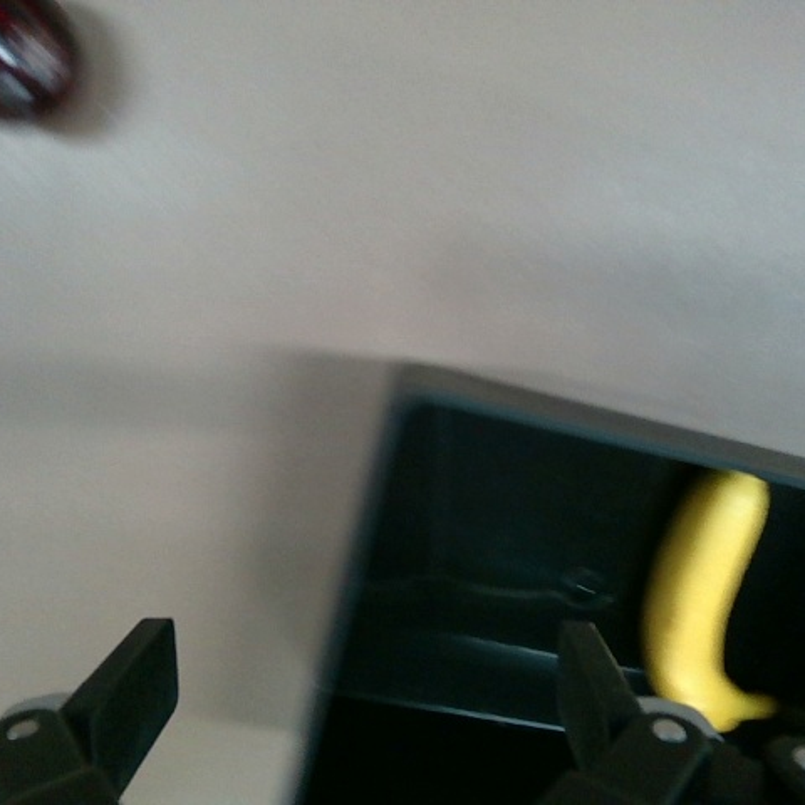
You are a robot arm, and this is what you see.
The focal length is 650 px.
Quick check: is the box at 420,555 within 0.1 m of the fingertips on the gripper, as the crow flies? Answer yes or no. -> no
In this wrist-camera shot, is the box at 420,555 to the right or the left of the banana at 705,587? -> left
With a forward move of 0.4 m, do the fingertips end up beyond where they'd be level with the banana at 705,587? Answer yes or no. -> yes
